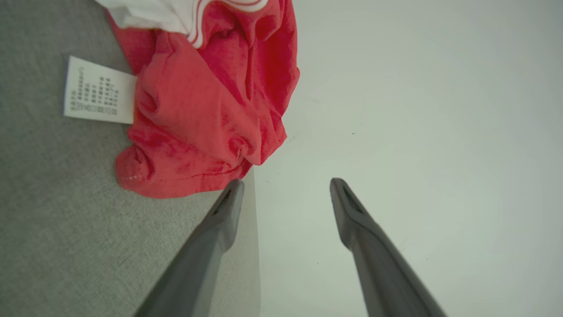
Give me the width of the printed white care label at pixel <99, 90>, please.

About 0.032 m.

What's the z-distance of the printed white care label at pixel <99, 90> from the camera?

About 0.095 m.

